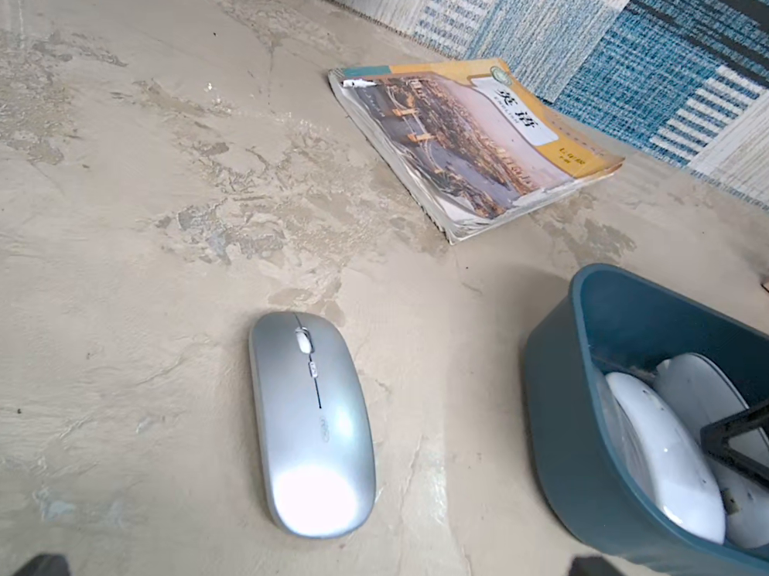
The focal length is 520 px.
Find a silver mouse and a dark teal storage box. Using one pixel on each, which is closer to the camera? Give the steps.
Silver mouse: pixel (309, 393), depth ~ 24.9 cm
Dark teal storage box: pixel (623, 323), depth ~ 35.0 cm
Comparison: 24.9 < 35.0
Closer to the camera: silver mouse
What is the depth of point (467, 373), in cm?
32.5
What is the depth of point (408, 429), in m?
0.287
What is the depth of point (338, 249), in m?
0.346
